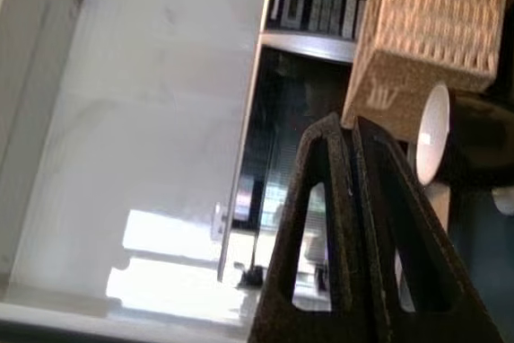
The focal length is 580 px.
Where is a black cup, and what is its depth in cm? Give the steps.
Position in the image: (477, 141)
Opposite edges: (475, 187), (481, 94)
Size in pixels = sqrt((481 - 475)^2 + (187 - 94)^2) = 93 px
Real size ≈ 8.4 cm
Depth = focal length * real size / size in pixels = 580 * 8.4 / 93 = 52.4 cm
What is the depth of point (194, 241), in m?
1.382
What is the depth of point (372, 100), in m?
0.774
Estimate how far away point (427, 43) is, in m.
0.638
